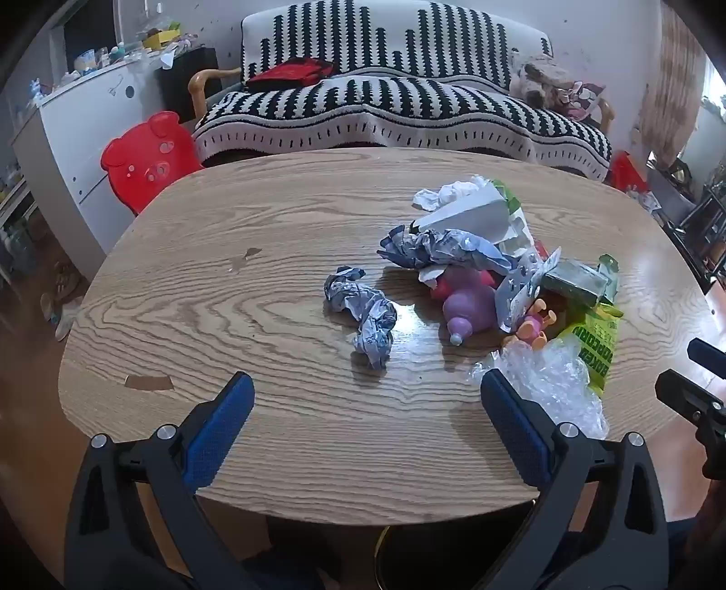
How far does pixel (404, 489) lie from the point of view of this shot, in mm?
approx. 155 millimeters
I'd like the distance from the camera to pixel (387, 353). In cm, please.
approx. 20.5 centimeters
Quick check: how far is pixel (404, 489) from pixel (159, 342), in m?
approx. 0.260 meters
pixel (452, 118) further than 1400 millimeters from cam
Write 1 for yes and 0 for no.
0
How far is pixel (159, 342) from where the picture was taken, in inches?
approx. 8.8 inches
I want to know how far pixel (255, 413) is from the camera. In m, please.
approx. 0.189 meters
